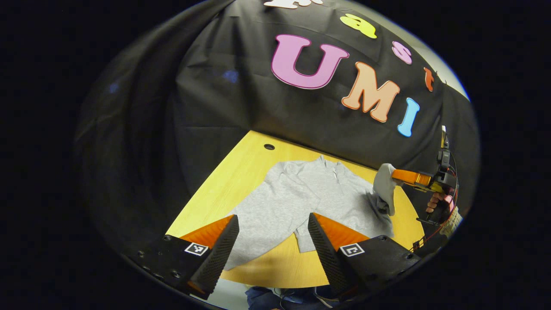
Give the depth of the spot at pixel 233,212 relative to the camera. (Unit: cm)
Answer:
about 29.5cm
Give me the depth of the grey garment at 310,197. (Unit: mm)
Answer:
about 370mm
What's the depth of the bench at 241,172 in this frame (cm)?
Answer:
about 44.1cm
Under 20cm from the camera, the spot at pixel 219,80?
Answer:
nope
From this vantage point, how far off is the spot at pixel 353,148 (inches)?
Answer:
about 26.9in
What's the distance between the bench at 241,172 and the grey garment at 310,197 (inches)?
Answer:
about 9.3in
